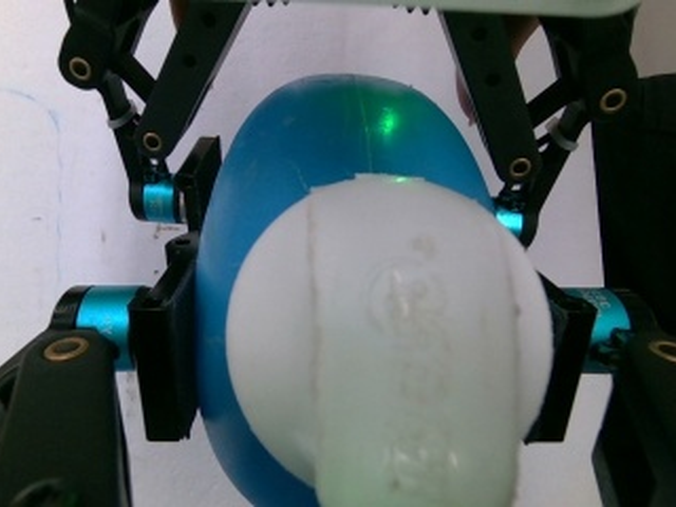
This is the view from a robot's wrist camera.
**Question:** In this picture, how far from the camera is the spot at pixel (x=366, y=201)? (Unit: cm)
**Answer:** 6.3 cm.

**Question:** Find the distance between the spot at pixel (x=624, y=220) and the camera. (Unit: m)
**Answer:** 0.372 m.

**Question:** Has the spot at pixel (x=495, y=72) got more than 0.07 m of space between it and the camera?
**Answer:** Yes.

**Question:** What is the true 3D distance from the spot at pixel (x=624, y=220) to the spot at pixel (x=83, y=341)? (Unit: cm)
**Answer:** 40.1 cm.

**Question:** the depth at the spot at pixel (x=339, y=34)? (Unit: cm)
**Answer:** 26.5 cm.

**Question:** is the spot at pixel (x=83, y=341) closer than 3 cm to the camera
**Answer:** No.

